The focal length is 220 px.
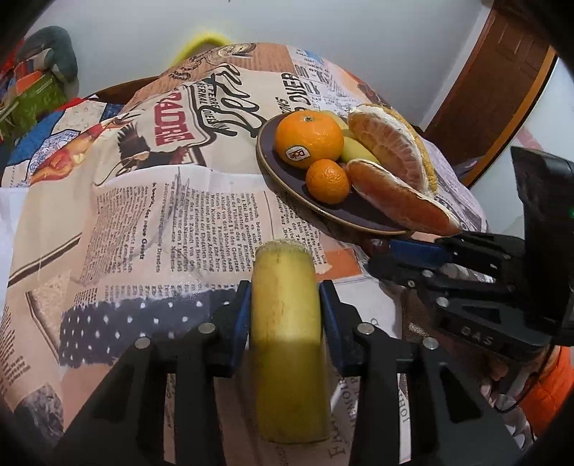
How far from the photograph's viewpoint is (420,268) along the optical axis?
0.414ft

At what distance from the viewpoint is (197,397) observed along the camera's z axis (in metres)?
0.044

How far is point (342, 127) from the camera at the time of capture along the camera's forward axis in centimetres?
21.3

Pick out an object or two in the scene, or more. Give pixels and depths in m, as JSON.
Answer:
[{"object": "plate", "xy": [287, 186], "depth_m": 0.164}, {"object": "newspaper-print tablecloth", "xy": [143, 214], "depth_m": 0.127}]

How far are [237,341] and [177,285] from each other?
5.7 cm

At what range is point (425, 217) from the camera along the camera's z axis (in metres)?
0.147

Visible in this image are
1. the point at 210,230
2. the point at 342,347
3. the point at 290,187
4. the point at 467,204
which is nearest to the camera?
the point at 342,347

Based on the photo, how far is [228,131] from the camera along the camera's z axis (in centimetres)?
20.4

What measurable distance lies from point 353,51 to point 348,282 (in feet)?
5.540

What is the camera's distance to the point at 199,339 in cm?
7.0

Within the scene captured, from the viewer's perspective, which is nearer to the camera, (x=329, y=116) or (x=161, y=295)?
(x=161, y=295)

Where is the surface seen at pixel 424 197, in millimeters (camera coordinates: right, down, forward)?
(101, -25, 141)

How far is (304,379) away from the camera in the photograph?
3.02 inches

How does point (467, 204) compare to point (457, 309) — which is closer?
point (457, 309)

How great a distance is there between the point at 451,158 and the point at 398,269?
7.365ft

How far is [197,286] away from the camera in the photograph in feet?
0.380

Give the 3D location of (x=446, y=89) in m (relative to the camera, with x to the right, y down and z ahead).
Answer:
(1.575, -1.407, 1.408)

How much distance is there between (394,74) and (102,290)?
2081 millimetres
